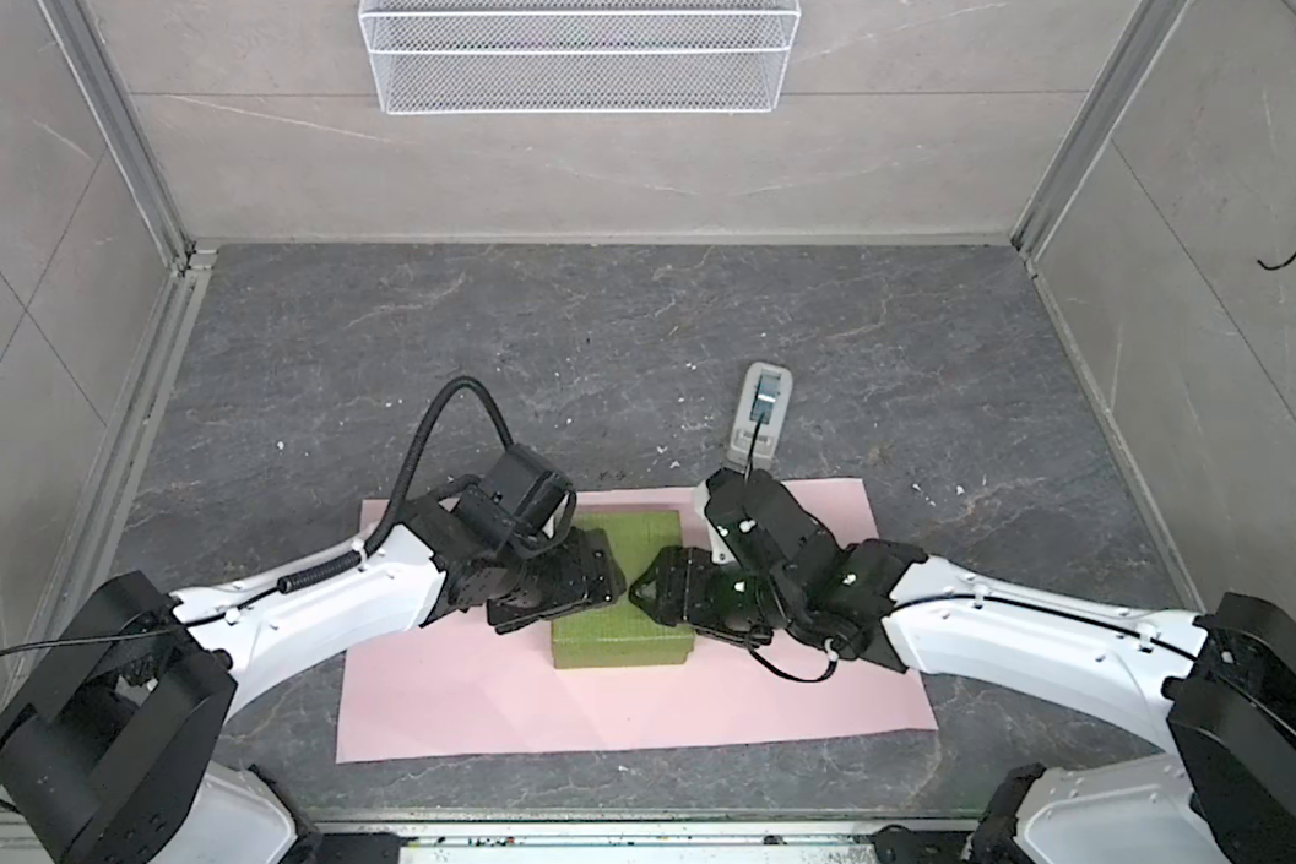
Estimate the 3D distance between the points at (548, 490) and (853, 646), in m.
0.244
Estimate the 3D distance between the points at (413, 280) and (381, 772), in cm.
60.2
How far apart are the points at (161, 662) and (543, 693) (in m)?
0.456
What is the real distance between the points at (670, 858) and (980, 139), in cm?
89.8
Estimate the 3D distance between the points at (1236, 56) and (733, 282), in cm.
58.1
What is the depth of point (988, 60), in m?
1.051
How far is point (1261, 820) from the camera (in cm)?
43.1
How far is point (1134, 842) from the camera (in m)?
0.548
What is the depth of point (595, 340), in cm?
112.3
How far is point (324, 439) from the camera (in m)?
1.037
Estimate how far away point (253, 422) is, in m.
1.049
